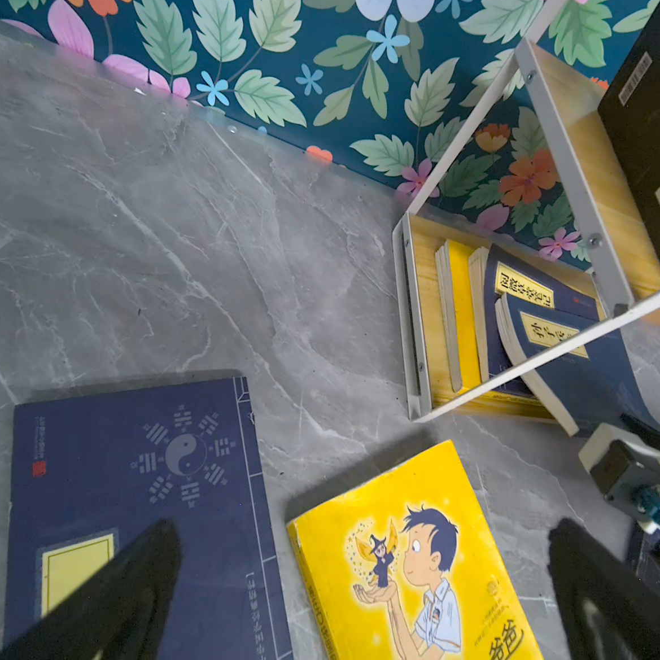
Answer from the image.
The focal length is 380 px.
### In a horizontally flipped copy of this photo, is the navy book at (123, 458) to the left or right of the yellow cartoon book at (409, 588)?
right

### For the slowest grab of the yellow label at (511, 282), should the gripper parked at the left or right edge of the picture be used?
left

### Suppose the gripper picks items starting from the bottom of the frame and working up. Which of the navy book at (123, 458) or the yellow label at (511, 282) does it pick first?
the navy book

### Suppose the yellow label at (511, 282) and the navy book at (123, 458) traded spots. Would the yellow label at (511, 282) then be farther from the camera than the navy book at (123, 458)?
no

### Suppose the navy book at (123, 458) and the yellow label at (511, 282) were shifted, keeping their distances from the camera, so it looked straight through both. Which would be at the back, the yellow label at (511, 282) or the navy book at (123, 458)?
the yellow label

### Which direction would be a mistaken instruction for sliding from the yellow cartoon book at (409, 588) over to the navy book at (123, 458) in this image, left or right?
right

